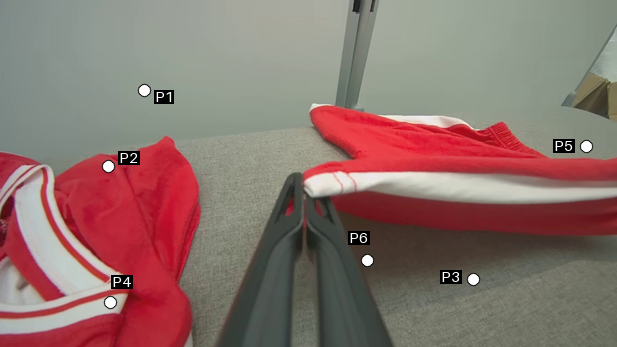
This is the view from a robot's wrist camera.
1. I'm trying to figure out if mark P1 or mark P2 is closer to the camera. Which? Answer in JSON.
{"answer": "mark P2"}
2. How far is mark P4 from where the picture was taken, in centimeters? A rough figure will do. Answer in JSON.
{"answer_cm": 12}
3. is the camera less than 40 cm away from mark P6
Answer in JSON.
{"answer": true}
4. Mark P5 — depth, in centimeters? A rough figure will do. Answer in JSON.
{"answer_cm": 34}
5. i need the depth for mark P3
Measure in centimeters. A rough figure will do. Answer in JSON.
{"answer_cm": 18}
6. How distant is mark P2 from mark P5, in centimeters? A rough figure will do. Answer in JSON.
{"answer_cm": 53}
